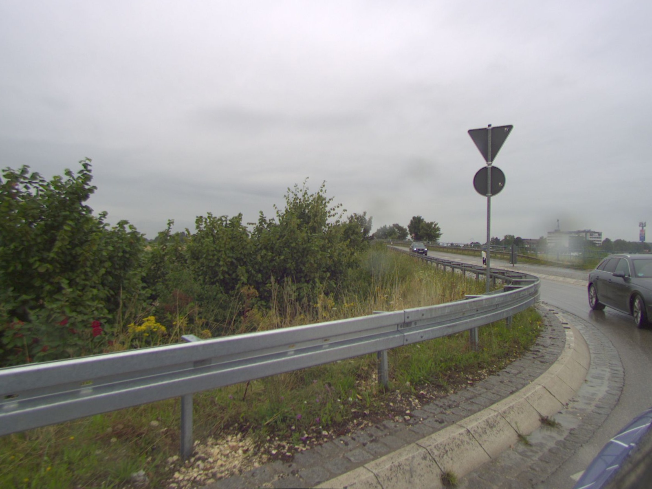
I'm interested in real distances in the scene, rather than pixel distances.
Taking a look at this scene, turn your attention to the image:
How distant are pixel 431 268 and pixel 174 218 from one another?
565 inches

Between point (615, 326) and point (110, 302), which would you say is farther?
point (615, 326)

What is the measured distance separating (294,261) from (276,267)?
1.67 feet

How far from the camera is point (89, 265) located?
219 inches

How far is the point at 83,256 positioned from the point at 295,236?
4233 millimetres

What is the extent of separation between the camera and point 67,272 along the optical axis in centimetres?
554

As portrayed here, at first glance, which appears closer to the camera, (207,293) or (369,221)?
(207,293)

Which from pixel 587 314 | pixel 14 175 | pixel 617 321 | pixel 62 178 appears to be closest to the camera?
pixel 14 175

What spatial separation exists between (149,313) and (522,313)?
7.90m

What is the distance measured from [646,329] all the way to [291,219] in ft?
23.0

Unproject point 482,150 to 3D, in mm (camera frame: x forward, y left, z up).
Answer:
(8342, -3117, 1815)

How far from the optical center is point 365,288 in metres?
12.6

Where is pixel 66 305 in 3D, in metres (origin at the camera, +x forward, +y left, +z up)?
(5.18, 3.46, -0.78)

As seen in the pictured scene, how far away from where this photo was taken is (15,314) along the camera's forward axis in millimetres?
4887

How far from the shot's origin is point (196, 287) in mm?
7204

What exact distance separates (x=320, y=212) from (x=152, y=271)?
175 inches

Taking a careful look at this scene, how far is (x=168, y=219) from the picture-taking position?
950 centimetres

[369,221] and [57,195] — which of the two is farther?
[369,221]

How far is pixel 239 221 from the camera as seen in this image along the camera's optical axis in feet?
31.8

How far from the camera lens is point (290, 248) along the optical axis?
8.61m

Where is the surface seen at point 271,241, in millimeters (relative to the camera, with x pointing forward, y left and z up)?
(8531, 1161, 49)

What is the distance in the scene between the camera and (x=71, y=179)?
18.2 feet

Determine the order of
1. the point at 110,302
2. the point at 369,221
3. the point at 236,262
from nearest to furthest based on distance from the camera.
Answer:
the point at 110,302 → the point at 236,262 → the point at 369,221
